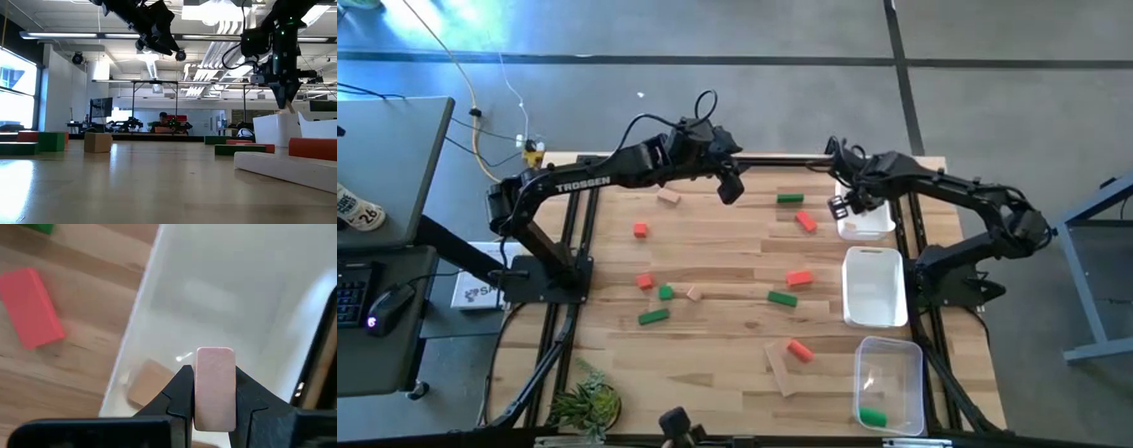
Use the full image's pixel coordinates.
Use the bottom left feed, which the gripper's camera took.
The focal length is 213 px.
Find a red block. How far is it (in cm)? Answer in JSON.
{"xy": [28, 307], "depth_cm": 16.9}
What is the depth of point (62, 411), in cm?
19.6
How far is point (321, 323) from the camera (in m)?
0.214
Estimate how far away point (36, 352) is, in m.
0.187
